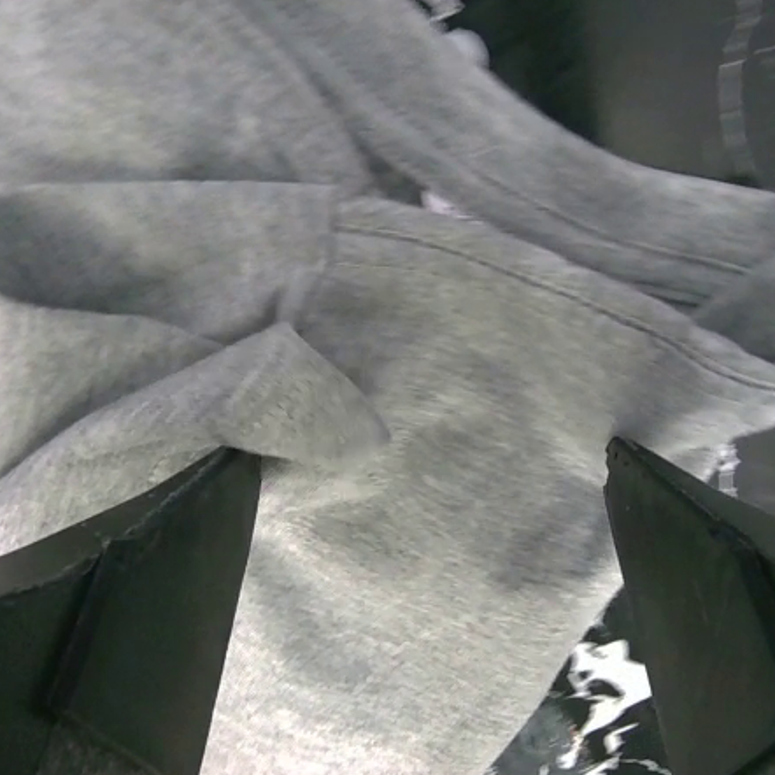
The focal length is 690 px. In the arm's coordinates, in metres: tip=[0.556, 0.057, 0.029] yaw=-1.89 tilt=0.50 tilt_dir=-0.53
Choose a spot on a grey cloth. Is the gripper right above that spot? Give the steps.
Grey cloth: pixel (146, 258)
Going straight down, the gripper lands at: (428, 455)
Gap right in the image ≈ -0.055 m
Gap up in the image ≈ 0.044 m
Image right, in the arm's axes = (cos(yaw), sin(yaw)) = (cos(-1.89), sin(-1.89)) = (-0.314, -0.949)
Image up, in the arm's axes = (-sin(yaw), cos(yaw)) = (0.949, -0.314)
Move = gap right · image right + gap up · image up = -0.055 · (-0.314, -0.949) + 0.044 · (0.949, -0.314) = (0.059, 0.038) m
New position = tip + move = (0.556, 0.057) + (0.059, 0.038) = (0.615, 0.095) m
Distance to move = √(0.059² + 0.038²) = 0.070 m
Lined up (within 0.02 m)? 0.070 ≥ 0.02, so no
